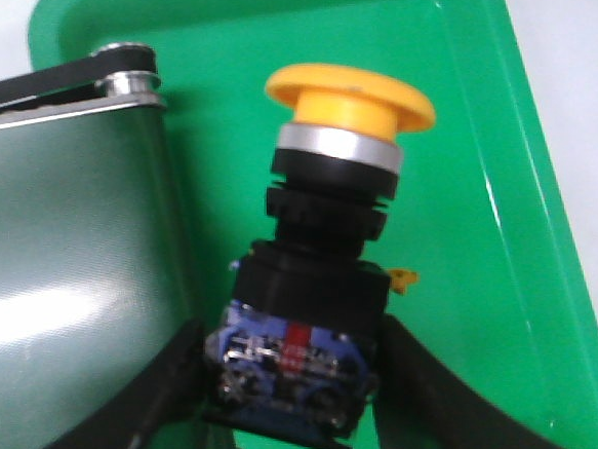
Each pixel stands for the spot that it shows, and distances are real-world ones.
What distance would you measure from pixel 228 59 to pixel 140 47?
0.08 metres

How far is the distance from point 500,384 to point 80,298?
23.4 cm

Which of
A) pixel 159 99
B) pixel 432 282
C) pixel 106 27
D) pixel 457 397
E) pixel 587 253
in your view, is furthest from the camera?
pixel 587 253

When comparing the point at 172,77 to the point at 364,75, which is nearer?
the point at 364,75

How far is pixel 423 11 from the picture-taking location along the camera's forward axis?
0.32 meters

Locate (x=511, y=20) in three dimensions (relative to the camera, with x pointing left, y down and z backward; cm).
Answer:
(-13.6, -13.1, -32.8)

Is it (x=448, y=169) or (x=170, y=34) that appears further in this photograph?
(x=448, y=169)

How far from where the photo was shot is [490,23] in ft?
0.97

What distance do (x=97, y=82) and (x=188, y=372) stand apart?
0.15m

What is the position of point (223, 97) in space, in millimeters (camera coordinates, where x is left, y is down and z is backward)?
(43, -72, -283)

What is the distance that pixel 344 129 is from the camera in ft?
0.31

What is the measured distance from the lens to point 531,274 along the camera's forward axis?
0.978 ft

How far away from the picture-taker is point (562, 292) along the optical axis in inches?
11.22

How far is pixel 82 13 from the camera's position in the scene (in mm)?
246

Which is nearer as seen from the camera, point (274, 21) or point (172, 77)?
point (172, 77)

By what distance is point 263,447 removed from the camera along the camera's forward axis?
0.27 m

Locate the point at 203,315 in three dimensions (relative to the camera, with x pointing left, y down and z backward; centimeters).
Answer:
(3.9, 3.8, -20.8)

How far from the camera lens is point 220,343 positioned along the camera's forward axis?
10.0 centimetres

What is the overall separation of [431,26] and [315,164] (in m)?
0.26

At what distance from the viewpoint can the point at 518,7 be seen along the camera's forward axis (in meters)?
0.33

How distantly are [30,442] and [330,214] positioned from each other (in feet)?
0.51

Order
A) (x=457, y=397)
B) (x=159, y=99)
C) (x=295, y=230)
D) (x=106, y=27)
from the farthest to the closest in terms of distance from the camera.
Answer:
(x=106, y=27) → (x=159, y=99) → (x=295, y=230) → (x=457, y=397)

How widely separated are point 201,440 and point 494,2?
11.56 inches
